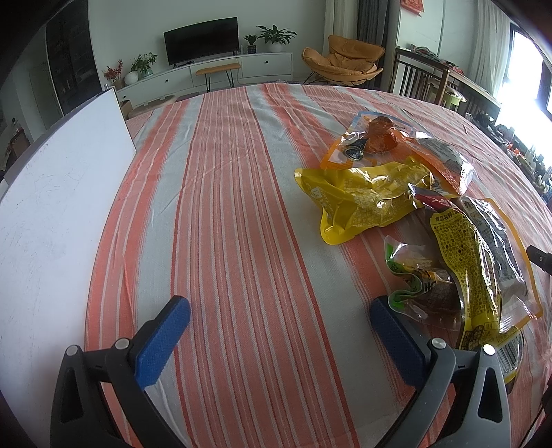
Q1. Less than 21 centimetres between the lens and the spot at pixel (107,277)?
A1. Yes.

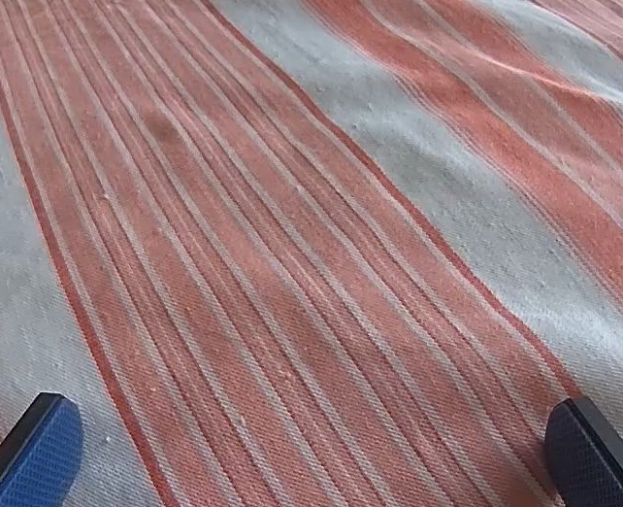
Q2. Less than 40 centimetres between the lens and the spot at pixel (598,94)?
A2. Yes.

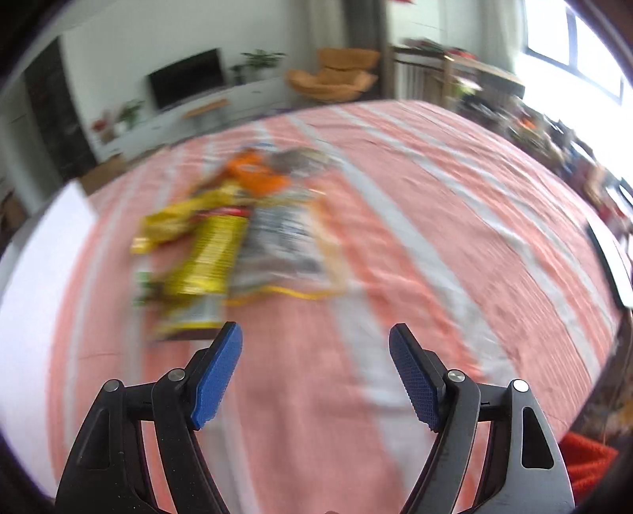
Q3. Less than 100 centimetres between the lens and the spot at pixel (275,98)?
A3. No.

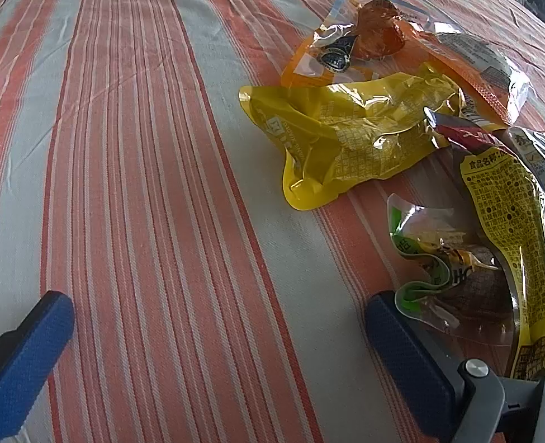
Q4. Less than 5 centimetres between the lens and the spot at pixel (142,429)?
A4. No.

